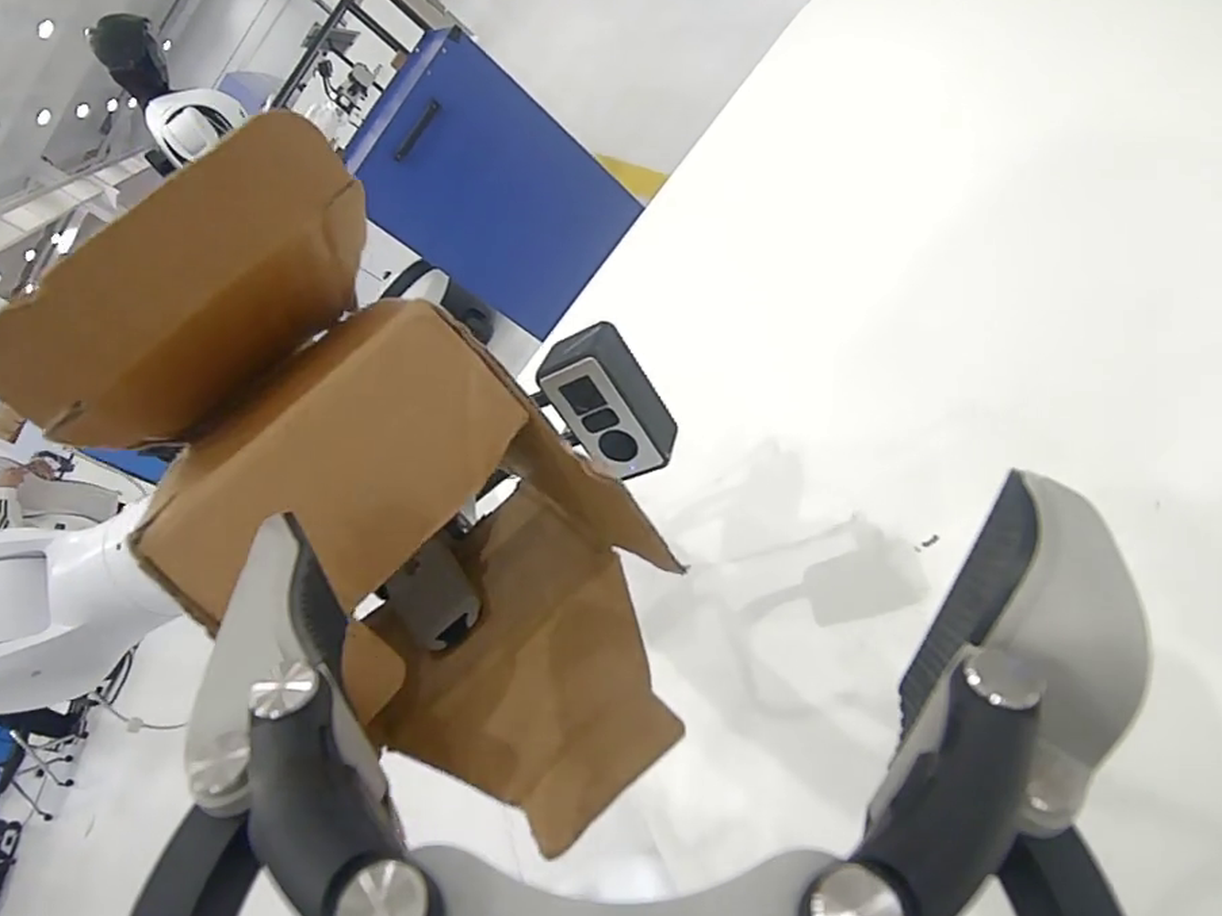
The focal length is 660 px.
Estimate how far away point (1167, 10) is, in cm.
35.7
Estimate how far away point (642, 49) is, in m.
3.00
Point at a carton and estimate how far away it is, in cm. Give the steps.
Pixel: (199, 324)
Edges: (118, 220), (613, 796)
Size in the image = √((613 − 118)² + (796 − 220)²) = 759 px
Physical size ≈ 16.1 cm
Depth = focal length × physical size ÷ size in the image = 660 × 16.1 ÷ 759 = 14.0 cm
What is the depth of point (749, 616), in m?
0.36
